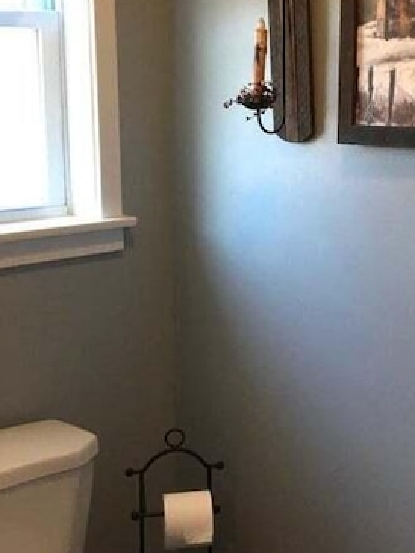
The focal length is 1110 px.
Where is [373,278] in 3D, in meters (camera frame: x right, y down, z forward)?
(0.34, 0.00, 2.25)

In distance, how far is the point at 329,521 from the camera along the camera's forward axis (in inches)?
95.5

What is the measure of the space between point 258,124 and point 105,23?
422 mm

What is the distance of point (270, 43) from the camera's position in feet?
7.70

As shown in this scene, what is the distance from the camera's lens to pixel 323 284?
2.36m

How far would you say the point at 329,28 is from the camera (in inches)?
88.1

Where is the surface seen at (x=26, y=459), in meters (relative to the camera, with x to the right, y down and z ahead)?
(-0.36, 0.36, 2.27)

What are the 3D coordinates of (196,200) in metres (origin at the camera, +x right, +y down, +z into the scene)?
(-0.03, -0.18, 2.65)

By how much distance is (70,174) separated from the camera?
2607mm

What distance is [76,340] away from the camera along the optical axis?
2.58 meters

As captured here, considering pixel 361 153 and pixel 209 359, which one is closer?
pixel 361 153

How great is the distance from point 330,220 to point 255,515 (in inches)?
29.4

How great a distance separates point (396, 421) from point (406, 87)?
676mm

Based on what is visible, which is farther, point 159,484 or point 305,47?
point 159,484

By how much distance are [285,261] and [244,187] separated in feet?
0.66

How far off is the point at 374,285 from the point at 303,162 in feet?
1.02

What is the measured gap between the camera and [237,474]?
8.66 ft

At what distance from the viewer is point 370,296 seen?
2259 mm

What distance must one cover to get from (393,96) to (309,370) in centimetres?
65

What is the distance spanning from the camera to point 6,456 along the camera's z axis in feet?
7.48
